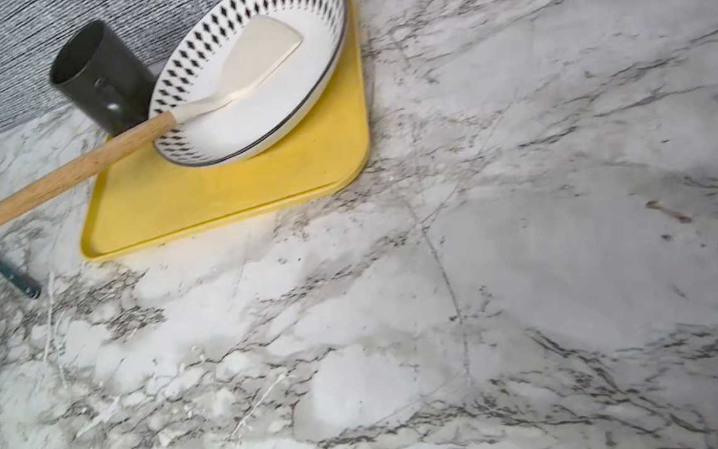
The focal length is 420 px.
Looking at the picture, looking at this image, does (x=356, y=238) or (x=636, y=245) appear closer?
(x=636, y=245)

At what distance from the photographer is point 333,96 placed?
1.181 feet

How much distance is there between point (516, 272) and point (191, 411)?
22.7cm

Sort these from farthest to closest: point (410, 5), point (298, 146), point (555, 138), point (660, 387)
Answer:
point (410, 5) > point (298, 146) > point (555, 138) > point (660, 387)

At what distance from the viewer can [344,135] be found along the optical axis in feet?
1.109

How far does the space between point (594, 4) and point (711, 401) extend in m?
0.232

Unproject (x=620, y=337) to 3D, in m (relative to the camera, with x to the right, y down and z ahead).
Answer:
(0.119, 0.051, 0.224)

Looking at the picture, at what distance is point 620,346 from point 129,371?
1.062ft

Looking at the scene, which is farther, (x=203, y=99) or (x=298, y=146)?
(x=203, y=99)

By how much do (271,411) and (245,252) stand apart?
0.117m

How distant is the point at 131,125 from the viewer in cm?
37.7

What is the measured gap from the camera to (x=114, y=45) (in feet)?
1.248

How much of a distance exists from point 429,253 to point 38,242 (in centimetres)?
45.9

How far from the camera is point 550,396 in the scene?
0.725ft

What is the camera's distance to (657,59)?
11.20 inches

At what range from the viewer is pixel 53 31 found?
1.760 ft

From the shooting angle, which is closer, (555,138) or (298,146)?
(555,138)

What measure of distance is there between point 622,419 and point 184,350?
0.872 feet

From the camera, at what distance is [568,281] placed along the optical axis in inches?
9.57

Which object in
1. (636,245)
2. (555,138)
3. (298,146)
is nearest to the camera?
(636,245)

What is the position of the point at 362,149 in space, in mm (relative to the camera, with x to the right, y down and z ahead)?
(-1, -52, 324)

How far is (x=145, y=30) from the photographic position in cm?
53.1

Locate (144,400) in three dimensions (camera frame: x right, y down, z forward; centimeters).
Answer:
(-16.6, 12.7, 29.4)
